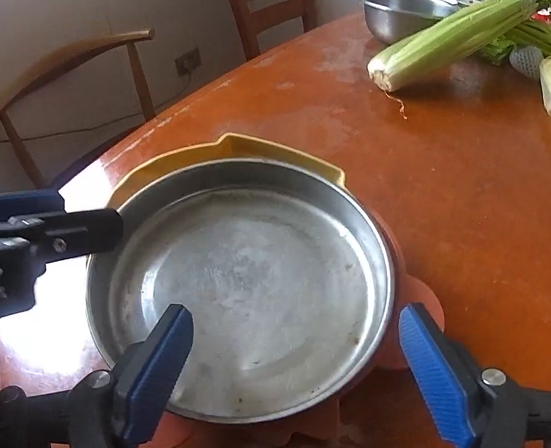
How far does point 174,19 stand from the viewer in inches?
38.01

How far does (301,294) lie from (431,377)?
0.264ft

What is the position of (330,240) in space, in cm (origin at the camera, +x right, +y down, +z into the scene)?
(2.7, 0.8, 17.0)

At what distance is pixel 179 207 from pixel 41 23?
2.791ft

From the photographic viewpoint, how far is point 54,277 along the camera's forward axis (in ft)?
0.666

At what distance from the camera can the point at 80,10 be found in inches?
26.76

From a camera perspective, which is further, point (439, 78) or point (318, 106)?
point (439, 78)

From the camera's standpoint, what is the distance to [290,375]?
0.134 metres

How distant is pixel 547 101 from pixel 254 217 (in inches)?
14.49

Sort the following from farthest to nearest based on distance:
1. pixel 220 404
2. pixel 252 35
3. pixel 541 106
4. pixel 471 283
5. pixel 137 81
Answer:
pixel 252 35, pixel 137 81, pixel 541 106, pixel 471 283, pixel 220 404

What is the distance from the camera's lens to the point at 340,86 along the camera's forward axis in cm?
34.1

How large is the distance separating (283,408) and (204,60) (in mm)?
1279

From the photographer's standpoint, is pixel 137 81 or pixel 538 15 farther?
pixel 137 81

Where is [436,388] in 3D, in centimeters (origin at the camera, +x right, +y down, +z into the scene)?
(4.4, 4.6, 8.0)

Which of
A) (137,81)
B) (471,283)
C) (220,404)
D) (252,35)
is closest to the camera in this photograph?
(220,404)

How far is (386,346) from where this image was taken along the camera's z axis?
136mm

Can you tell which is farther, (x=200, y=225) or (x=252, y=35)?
(x=252, y=35)

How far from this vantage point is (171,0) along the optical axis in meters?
0.913

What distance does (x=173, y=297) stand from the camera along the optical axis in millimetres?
161

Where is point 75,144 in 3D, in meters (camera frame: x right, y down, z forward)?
(-0.577, -0.222, 0.843)

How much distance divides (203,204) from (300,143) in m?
0.121

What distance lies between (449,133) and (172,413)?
299 mm

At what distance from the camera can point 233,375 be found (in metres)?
0.136
